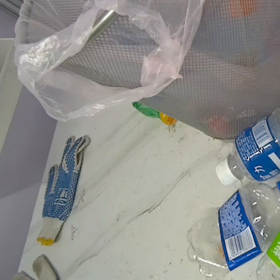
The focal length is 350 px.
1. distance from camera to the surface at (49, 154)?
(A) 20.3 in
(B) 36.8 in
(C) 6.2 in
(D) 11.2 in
B
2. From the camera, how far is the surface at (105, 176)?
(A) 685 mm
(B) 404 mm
A
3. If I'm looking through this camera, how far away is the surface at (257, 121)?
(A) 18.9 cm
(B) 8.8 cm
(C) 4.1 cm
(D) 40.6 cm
D
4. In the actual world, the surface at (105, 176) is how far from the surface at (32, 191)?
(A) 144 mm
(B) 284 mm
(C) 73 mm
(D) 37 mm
B
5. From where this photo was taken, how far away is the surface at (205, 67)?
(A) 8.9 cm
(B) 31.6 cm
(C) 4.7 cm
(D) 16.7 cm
B
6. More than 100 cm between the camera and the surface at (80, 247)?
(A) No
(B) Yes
A
